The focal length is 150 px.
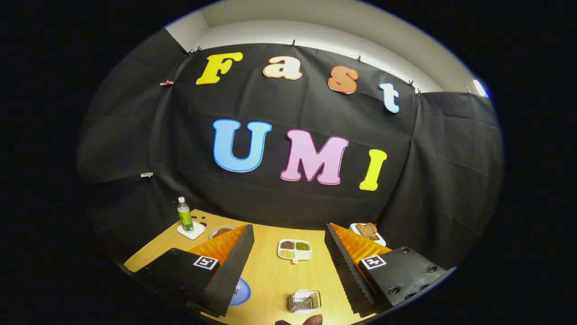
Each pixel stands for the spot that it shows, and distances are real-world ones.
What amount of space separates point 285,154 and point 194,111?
66.3 cm

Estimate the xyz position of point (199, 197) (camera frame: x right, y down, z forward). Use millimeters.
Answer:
(-602, 216, 815)

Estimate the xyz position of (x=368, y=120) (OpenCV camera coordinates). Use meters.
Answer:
(0.466, -0.334, 0.773)

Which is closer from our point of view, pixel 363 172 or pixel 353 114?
pixel 353 114

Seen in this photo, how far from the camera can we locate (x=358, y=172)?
0.829 m

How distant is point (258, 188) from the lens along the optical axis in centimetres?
81.2

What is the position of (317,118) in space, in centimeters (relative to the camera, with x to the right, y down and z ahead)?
(13.7, -31.1, 75.8)

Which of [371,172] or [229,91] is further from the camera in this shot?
[371,172]

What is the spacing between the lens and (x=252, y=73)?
26.88 inches

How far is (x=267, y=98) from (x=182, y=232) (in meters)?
0.939

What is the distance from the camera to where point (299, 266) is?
482 mm

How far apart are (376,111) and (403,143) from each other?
328 millimetres

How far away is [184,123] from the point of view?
2.342ft

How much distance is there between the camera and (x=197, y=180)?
0.788m

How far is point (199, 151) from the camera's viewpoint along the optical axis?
754 mm

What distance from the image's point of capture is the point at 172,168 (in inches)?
30.16

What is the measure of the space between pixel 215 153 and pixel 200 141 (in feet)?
0.451

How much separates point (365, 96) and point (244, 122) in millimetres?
755

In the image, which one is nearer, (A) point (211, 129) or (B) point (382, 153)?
(A) point (211, 129)

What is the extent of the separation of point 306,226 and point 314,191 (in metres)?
0.284

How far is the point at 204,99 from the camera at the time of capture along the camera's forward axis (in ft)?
2.280
